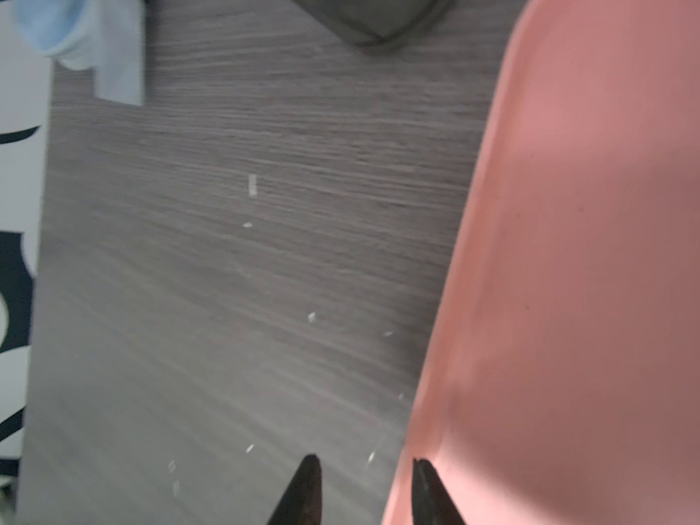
1. Work out how far the point at (144, 270) is from the point at (228, 245).
1: 0.042 m 2: 0.077 m
2: 0.077 m
2. Could you estimate how far the point at (228, 245) is from the camera?
1: 0.103 m 2: 0.181 m
2: 0.181 m
3. What depth would a depth sensor at the camera report for the point at (144, 270)?
1: 0.221 m 2: 0.070 m 3: 0.150 m 4: 0.102 m
1: 0.221 m
4. I'm wondering how far the point at (436, 141) is from the point at (4, 523).
1: 0.233 m 2: 0.506 m
2: 0.506 m
5. Hey, which is nearer the camera, the point at (4, 523) or the point at (129, 371)?
1: the point at (4, 523) 2: the point at (129, 371)
2: the point at (129, 371)
6. How far away from the viewer does the point at (201, 459) sit?
1: 0.189 m 2: 0.115 m
1: 0.189 m
